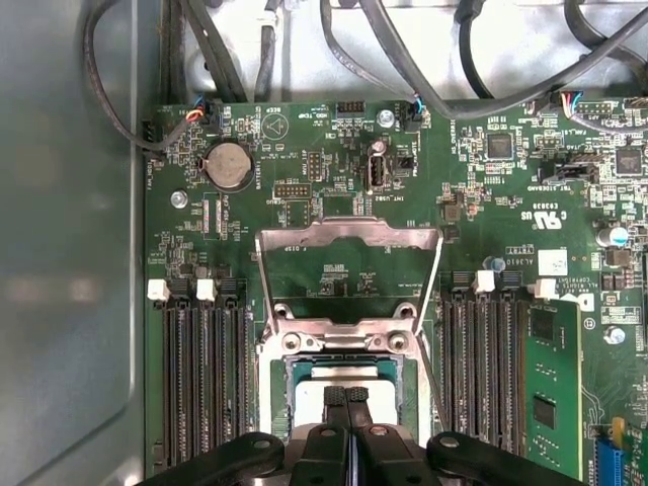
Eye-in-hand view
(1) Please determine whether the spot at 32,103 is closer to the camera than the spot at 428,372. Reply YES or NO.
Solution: YES.
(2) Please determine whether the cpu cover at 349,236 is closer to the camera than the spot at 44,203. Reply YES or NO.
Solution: NO.
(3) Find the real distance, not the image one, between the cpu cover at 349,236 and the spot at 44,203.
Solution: ~11.1 cm.
